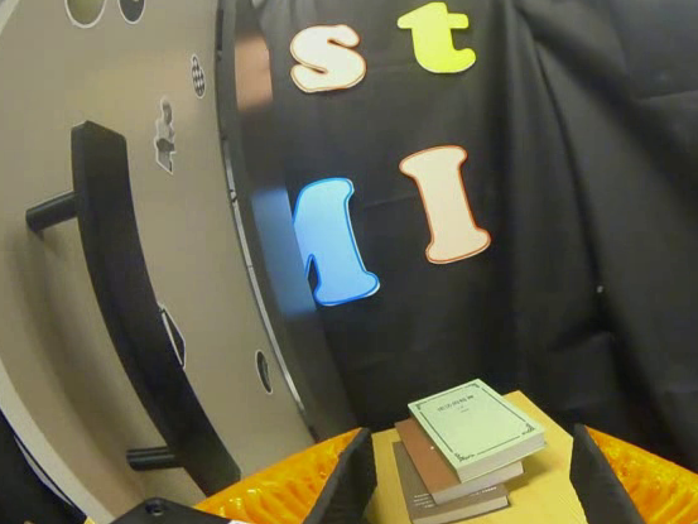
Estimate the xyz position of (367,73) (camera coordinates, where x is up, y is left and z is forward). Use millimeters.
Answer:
(518, -16, 896)

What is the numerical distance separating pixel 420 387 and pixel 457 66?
0.921 m

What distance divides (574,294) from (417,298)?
0.385 metres

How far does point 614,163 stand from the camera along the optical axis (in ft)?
2.368

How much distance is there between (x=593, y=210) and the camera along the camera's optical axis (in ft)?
2.593

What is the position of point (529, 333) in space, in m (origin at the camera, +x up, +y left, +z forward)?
(-0.205, -0.439, 0.908)

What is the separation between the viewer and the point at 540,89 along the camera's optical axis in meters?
0.855

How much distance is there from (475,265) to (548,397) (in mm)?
454

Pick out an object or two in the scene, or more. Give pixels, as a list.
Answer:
- door handle [135, 306]

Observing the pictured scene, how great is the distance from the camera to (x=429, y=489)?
564 millimetres

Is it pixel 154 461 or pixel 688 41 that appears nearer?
pixel 154 461

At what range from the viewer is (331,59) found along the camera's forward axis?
34.85 inches

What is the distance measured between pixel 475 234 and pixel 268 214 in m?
0.572

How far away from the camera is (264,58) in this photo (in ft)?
2.019

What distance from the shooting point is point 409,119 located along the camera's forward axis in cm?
90.3

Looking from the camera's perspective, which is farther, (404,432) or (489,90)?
(489,90)

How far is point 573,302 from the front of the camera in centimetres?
85.5

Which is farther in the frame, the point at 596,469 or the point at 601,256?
the point at 601,256
